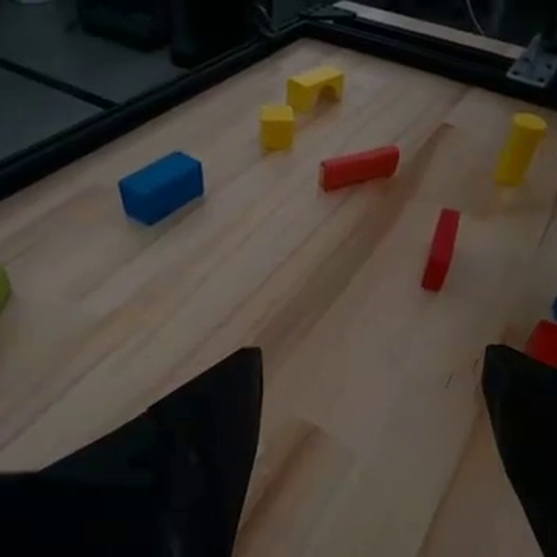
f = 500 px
Input: If I pad the canvas so the yellow-green bar located at column 529, row 126 ends up centred, which side needs the extra padding, left or right?
Output: right
Input: Which way would a fan aimed from the red bar located at column 353, row 169 at the small red block located at column 446, row 229 push the air, right or left as seen by the camera?
Output: right
Input: Sliding the red bar located at column 353, row 169 toward the small red block located at column 446, row 229? Push it left or right, as the camera sees it?
Output: right
Input: Trimming the image from the top edge downward, which of the small red block located at column 446, row 229 or the yellow-green bar located at column 529, row 126 stays visible longer?
Output: the small red block
